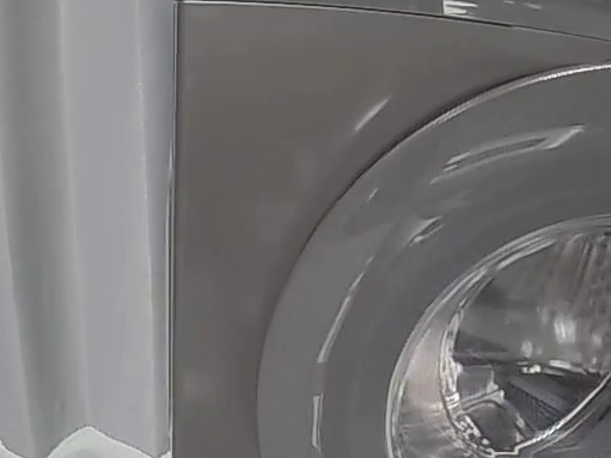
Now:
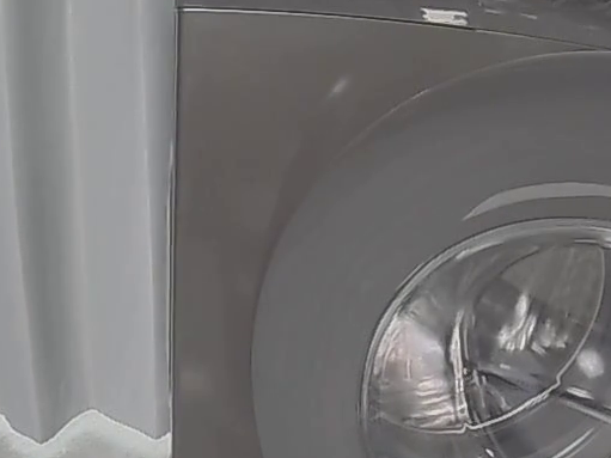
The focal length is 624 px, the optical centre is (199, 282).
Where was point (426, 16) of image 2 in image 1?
[453, 10]
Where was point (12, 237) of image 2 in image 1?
[3, 246]
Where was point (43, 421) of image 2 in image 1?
[37, 439]
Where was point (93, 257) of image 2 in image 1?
[89, 267]
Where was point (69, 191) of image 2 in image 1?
[63, 198]
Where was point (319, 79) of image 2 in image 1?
[337, 81]
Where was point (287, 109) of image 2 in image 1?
[301, 115]
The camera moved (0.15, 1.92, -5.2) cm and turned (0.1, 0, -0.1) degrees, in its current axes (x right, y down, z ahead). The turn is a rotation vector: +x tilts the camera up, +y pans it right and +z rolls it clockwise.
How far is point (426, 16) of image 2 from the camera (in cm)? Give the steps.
Same point in image 1: (453, 10)
Lens distortion: too large to triangulate
Estimated depth ≈ 41.2 cm
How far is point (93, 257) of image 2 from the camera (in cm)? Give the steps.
Same point in image 1: (89, 267)
Lens distortion: small
Without the rotation = (89, 267) rotated by (-0.1, 0, 0.1) degrees = (89, 268)
Shift in y = 268 - 257 = 11 px
Pixels from centre = 268 - 282 = -14 px
Depth = (focal length · move down - pixels from centre · move ahead) / shift = (624 · 1.92 - (-14) · (-5.2)) / 11 = (1198.08 - 72.8) / 11 = 1125.28 / 11 = 102.3 cm
